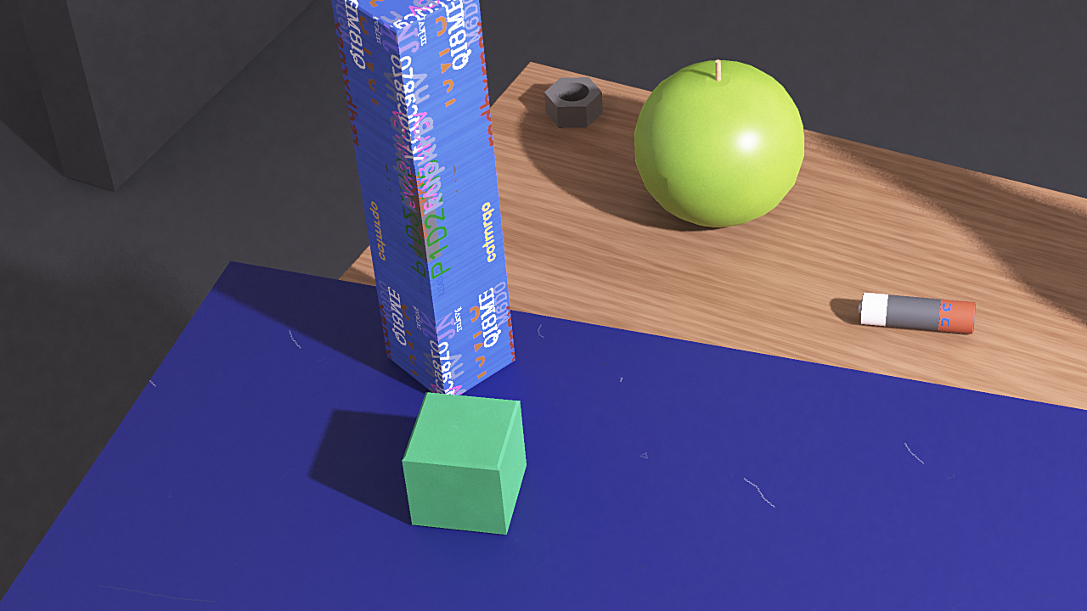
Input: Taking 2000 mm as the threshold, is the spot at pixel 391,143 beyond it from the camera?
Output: no
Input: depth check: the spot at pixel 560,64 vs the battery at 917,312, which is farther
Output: the spot at pixel 560,64
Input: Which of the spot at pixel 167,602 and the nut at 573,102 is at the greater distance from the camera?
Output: the nut at 573,102
